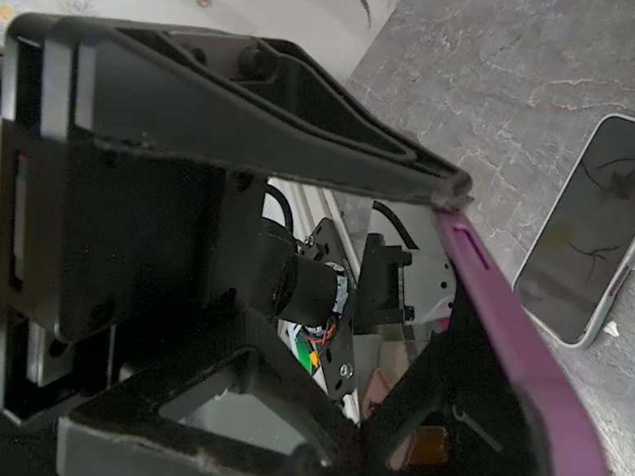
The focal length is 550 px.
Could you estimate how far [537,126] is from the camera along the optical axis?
1.434ft

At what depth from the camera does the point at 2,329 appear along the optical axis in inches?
5.75

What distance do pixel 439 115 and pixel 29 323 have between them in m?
0.473

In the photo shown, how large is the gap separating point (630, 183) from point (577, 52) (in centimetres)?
14.0

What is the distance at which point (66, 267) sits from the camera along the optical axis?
0.134m

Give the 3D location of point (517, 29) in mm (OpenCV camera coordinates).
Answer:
(195, -188, 489)

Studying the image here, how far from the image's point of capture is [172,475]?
14.2 cm

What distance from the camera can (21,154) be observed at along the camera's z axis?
131mm

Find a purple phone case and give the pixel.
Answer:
(556, 434)

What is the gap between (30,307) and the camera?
0.141 m

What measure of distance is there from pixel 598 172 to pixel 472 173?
13.8 centimetres

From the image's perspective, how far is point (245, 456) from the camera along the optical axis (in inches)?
5.54

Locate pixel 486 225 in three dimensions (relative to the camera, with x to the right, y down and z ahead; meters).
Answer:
(0.147, -0.010, 0.455)

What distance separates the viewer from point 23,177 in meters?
0.132
